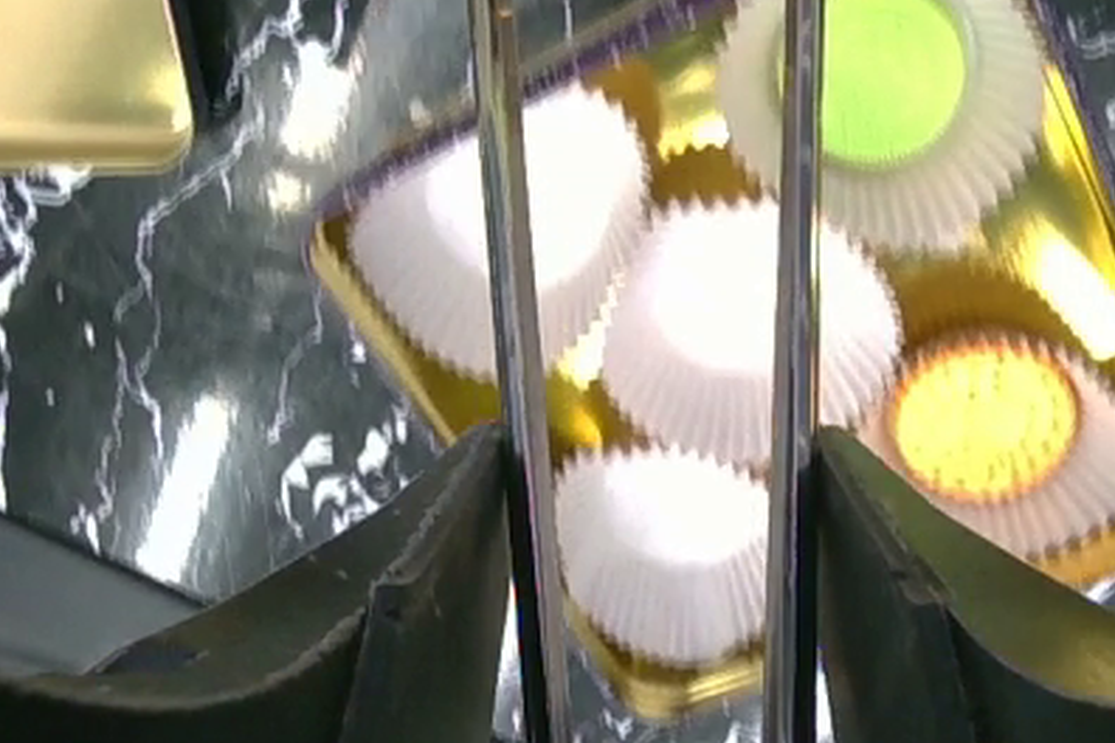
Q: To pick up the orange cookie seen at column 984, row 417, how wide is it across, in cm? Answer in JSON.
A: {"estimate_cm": 4.8}
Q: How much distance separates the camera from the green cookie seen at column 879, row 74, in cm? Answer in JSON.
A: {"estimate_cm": 26.2}
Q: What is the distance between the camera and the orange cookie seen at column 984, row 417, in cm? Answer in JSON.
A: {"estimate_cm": 29.2}
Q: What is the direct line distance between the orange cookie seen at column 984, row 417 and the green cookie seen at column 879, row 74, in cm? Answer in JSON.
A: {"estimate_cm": 9.6}
